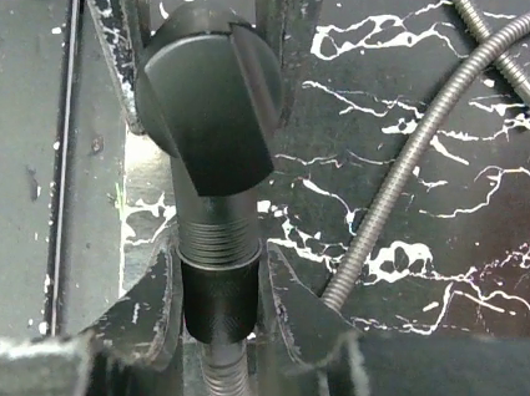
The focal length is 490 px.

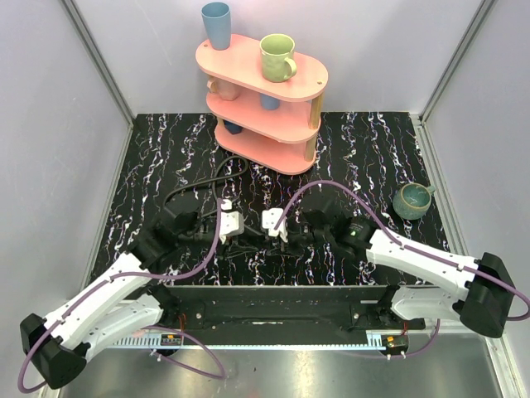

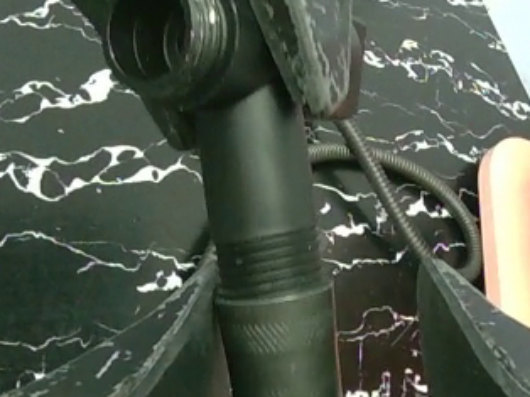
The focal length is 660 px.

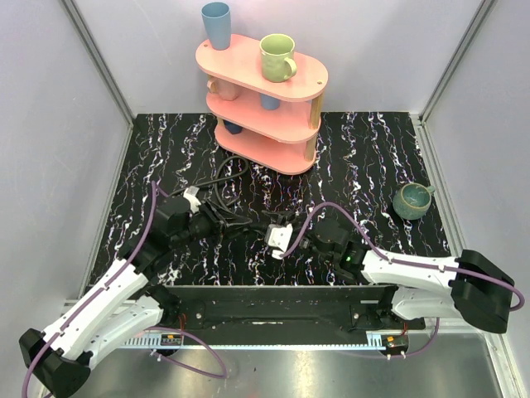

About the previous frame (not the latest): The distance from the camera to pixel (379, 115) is 550 millimetres.
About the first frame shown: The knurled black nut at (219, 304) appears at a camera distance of 119 millimetres.
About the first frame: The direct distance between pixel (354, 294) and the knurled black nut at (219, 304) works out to 215 millimetres.
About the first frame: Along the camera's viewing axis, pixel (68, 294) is 300 millimetres out.
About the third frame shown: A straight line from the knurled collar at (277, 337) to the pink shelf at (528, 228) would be 488 millimetres long.
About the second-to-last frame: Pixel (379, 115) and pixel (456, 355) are 475 millimetres apart.
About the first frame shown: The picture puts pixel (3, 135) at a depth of 301 millimetres.
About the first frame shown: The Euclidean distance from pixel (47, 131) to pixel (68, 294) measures 105 millimetres.
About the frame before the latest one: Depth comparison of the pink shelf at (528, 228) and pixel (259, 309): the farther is the pink shelf at (528, 228).
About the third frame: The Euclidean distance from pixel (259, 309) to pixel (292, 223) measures 16 millimetres.
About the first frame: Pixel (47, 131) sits 306 millimetres from the camera.
